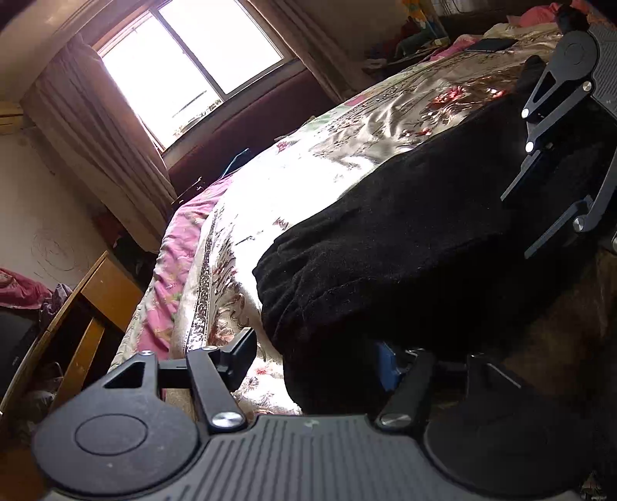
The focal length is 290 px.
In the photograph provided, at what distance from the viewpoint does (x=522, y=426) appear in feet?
0.154

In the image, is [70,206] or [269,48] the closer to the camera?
[70,206]

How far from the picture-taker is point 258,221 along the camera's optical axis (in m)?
0.509

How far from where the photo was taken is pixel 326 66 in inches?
69.87

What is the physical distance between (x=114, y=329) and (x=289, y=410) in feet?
3.534

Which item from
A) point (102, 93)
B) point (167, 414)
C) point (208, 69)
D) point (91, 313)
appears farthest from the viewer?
point (208, 69)

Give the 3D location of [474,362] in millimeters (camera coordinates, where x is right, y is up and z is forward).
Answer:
(54, -32, 80)

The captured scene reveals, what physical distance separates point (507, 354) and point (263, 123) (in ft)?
7.114

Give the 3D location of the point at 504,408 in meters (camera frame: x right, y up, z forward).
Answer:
(0.051, -0.037, 0.055)

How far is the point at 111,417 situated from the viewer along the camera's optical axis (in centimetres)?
5.0

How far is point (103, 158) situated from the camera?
166.0 cm

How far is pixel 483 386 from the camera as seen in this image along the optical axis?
0.066 m

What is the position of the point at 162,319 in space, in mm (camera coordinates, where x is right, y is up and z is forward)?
(-259, -94, 453)

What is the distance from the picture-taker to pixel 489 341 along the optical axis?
0.151m

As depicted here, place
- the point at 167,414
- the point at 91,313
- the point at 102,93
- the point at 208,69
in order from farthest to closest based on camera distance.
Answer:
the point at 208,69 > the point at 102,93 > the point at 91,313 > the point at 167,414

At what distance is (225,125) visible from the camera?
1.906m

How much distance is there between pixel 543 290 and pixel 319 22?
243.5cm

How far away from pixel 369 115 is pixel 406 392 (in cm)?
77.7

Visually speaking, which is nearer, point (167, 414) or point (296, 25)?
point (167, 414)

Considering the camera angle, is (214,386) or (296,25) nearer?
(214,386)

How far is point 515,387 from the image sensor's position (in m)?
0.063

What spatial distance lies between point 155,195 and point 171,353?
191.4cm

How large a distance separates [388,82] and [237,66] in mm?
1623
